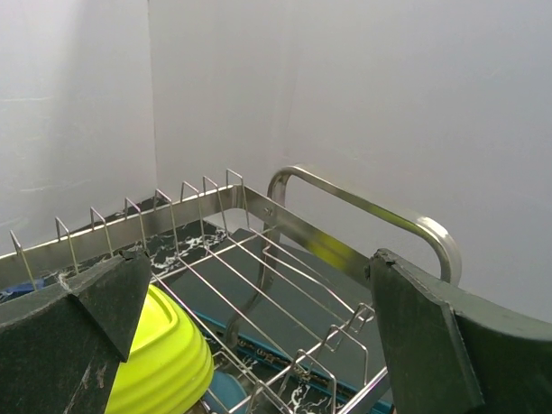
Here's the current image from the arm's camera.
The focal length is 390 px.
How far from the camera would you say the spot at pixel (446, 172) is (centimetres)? 69.8 cm
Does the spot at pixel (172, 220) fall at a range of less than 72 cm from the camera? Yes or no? yes
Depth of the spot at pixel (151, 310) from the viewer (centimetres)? 23.8 cm
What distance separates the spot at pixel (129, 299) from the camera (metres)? 0.129 m
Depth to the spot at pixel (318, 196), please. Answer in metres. 0.865 m
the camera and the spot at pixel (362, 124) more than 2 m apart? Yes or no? no
